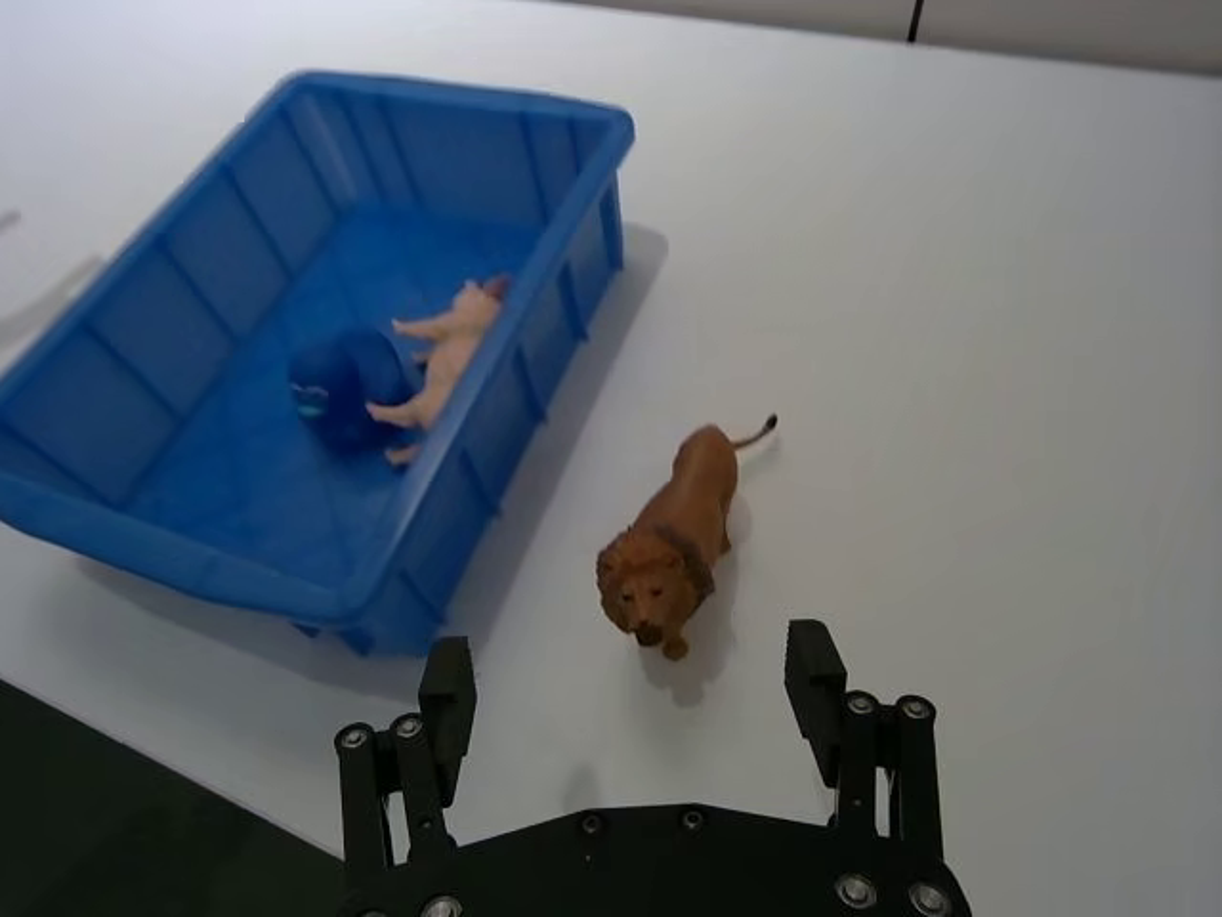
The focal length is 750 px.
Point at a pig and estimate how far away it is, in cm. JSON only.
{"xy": [442, 344], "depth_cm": 31.0}
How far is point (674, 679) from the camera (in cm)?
26.0
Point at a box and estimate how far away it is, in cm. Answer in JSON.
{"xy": [457, 106], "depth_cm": 33.5}
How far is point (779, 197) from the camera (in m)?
0.381
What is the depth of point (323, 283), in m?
0.378
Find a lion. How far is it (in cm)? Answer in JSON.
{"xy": [671, 533], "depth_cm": 22.1}
